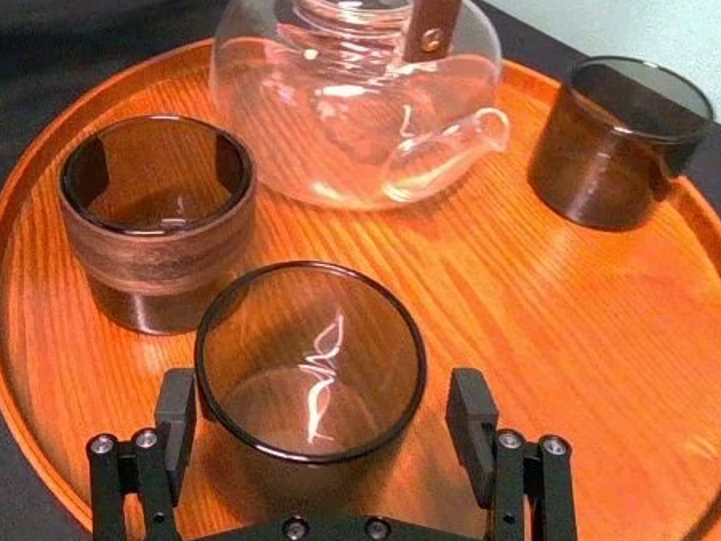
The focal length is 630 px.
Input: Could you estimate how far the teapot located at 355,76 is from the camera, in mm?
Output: 260
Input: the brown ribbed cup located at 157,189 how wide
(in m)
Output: 0.064
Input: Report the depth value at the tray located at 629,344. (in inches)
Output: 10.1
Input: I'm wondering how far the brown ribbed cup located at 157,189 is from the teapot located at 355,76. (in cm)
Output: 9.8
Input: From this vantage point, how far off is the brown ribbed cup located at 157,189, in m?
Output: 0.275
